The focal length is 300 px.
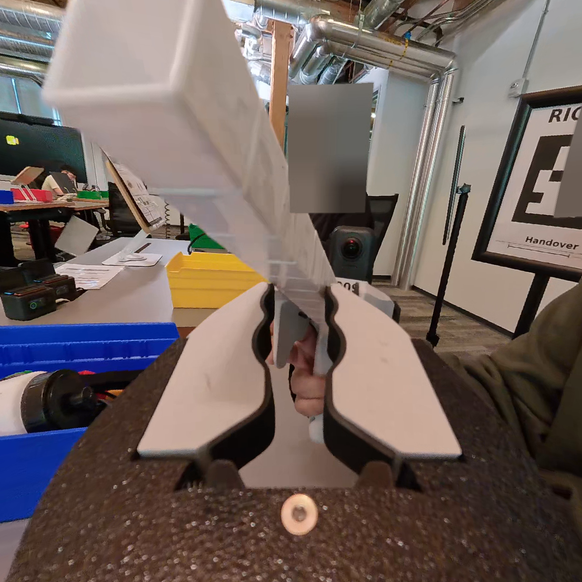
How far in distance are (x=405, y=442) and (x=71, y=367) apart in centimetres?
48.4

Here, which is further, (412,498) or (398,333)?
(398,333)

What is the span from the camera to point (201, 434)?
0.210 feet

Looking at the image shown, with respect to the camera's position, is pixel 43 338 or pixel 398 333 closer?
pixel 398 333

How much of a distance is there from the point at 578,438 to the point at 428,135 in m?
4.156

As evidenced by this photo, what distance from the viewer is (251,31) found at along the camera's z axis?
11.396ft

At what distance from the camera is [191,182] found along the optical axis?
6.2 cm

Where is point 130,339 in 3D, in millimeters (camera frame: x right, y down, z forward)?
(-228, 73, 427)

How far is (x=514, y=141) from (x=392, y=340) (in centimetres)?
70.1

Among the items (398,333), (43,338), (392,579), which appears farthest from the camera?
(43,338)

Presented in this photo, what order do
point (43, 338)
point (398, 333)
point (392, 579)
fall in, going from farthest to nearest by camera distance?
point (43, 338), point (398, 333), point (392, 579)

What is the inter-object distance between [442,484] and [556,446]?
1.227 feet

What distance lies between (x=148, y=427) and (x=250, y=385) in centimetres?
2.4

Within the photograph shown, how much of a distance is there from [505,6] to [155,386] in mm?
4352

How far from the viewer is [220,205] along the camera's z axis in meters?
0.070

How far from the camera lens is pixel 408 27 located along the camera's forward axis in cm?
342.5

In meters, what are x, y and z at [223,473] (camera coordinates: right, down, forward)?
(-0.013, 0.036, 0.055)

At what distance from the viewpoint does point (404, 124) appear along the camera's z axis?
3.785m

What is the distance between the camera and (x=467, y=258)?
3141 mm

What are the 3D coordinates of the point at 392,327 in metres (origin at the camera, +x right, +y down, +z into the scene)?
(0.034, 0.013, 0.096)

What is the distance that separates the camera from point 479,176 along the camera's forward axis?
3.021m

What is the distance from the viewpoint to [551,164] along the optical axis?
53.9cm

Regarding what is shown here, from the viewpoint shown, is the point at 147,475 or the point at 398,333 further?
the point at 398,333
